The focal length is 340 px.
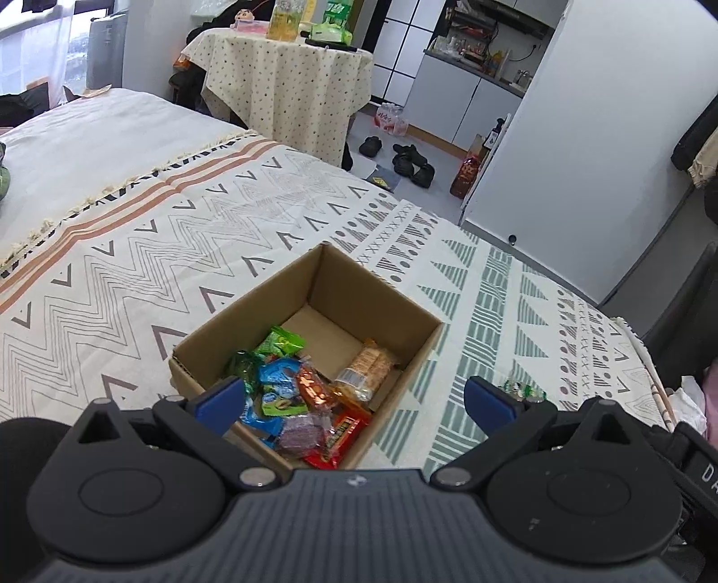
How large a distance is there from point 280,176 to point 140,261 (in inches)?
13.50

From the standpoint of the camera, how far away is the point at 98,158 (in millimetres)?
509

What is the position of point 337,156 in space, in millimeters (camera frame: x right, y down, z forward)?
(-55, -437, 963)

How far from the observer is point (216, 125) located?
2.350 ft

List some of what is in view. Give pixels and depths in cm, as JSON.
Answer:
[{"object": "bedspread", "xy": [180, 251], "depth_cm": 40.9}, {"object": "white wall", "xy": [579, 135], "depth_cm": 110.0}, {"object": "cloth-covered table", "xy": [287, 85], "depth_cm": 73.5}, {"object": "open cardboard box", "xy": [382, 287], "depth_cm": 32.5}]

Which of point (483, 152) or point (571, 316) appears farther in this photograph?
point (483, 152)

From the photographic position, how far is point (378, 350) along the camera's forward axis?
345mm

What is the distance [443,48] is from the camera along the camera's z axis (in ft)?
6.77

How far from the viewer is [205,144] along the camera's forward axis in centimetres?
64.0

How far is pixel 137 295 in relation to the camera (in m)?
0.34

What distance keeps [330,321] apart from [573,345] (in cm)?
44.2

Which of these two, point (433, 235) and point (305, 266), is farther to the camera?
point (433, 235)

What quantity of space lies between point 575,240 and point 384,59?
248.0cm

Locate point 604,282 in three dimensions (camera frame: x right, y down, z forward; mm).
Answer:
(1307, -79, 1390)

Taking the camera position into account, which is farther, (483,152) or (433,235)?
(483,152)

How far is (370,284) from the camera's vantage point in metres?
0.33

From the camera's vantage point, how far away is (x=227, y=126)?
72.6 cm

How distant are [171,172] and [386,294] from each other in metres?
0.50
